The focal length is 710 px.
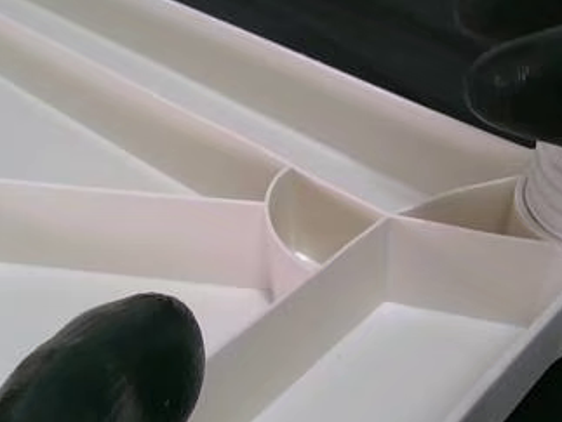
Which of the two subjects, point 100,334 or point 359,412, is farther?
point 359,412

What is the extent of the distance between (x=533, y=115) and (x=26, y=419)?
114 millimetres

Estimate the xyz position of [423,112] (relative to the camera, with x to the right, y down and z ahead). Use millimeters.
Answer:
(45, -30, 220)

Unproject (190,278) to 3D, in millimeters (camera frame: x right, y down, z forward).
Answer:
(-25, 19, 201)

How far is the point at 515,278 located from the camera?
0.176 meters

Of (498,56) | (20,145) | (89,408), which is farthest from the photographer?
(20,145)

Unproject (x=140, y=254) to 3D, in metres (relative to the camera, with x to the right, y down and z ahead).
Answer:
(-0.038, 0.013, 0.201)

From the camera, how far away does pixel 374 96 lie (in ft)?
0.750

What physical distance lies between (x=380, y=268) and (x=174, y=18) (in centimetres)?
14.4

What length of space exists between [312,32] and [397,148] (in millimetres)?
139

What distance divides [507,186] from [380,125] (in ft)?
0.171

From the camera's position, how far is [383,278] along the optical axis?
0.187 metres

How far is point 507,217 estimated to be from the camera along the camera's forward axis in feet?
0.636

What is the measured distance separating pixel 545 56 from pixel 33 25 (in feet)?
0.833

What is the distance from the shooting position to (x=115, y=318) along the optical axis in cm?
8.9

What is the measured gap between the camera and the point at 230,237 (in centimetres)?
19.4

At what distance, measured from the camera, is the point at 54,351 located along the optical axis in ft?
0.256

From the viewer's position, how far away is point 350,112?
0.775 feet

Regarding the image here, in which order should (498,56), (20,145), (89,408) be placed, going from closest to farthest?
(89,408)
(498,56)
(20,145)

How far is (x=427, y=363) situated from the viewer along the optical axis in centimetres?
17.3

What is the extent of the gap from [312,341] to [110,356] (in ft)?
0.320

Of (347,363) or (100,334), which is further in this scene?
(347,363)
